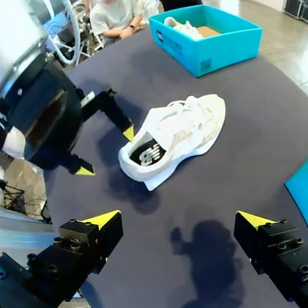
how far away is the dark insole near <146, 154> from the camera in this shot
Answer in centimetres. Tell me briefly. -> The dark insole near <146, 154> sits 34.3 centimetres from the camera.
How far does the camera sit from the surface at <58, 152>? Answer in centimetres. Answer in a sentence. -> The camera is separated from the surface at <58, 152> by 11.8 centimetres.
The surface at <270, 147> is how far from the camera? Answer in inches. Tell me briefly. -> The surface at <270, 147> sits 12.5 inches from the camera.
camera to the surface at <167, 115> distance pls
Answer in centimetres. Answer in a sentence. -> From the lens, the surface at <167, 115> is about 31.4 centimetres away.
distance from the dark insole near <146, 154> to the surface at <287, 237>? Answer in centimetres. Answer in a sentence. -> Taking depth into account, the dark insole near <146, 154> and the surface at <287, 237> are 30.5 centimetres apart.
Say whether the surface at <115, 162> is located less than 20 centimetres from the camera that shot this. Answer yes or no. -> No
